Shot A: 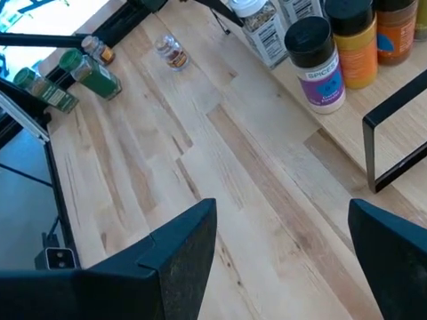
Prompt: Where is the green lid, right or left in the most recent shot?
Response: left

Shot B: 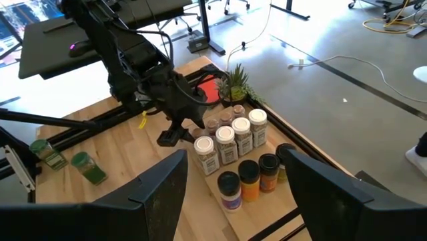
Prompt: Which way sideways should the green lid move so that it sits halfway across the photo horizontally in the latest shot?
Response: right

